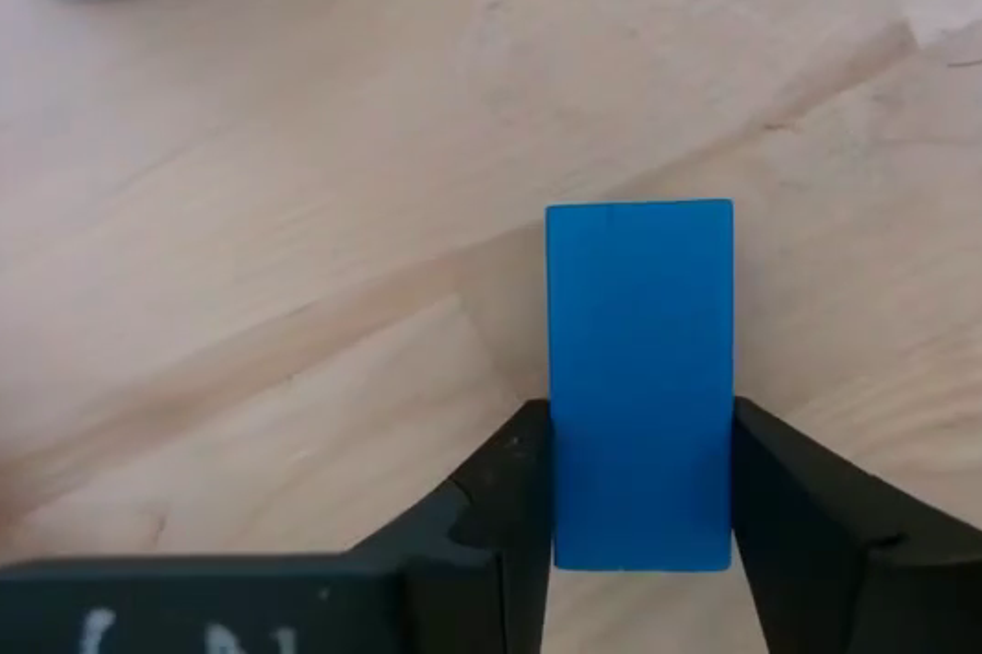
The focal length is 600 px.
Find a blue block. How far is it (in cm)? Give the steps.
Pixel: (640, 255)
Endpoints: (640, 203), (640, 570)
Apparent size = 570 - 203 = 367 px
Physical size ≈ 5.3 cm
Distance from the camera = focal length · physical size / apparent size = 600 · 5.3 / 367 = 8.7 cm
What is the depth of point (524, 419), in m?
0.093
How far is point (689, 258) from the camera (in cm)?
8.3
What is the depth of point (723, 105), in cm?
9.1
